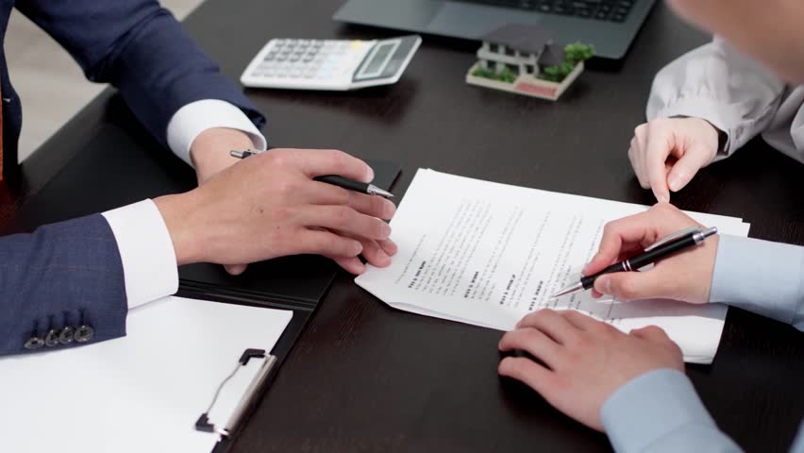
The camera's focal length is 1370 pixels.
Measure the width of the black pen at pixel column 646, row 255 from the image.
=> 0.01 m
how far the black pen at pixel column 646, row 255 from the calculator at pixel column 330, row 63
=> 0.45 m
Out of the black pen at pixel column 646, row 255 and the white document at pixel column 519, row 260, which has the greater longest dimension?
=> the white document
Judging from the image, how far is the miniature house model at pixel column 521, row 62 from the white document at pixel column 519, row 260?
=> 0.28 m
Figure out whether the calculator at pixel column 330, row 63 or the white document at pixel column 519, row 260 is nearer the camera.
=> the white document
